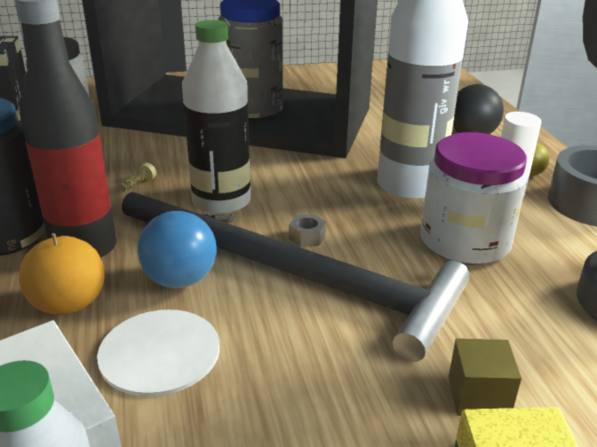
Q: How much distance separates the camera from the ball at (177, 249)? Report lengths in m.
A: It's 0.539 m away.
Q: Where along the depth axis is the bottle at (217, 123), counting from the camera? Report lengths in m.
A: 0.634 m or so.
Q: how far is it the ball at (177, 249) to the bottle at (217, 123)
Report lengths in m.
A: approx 0.153 m
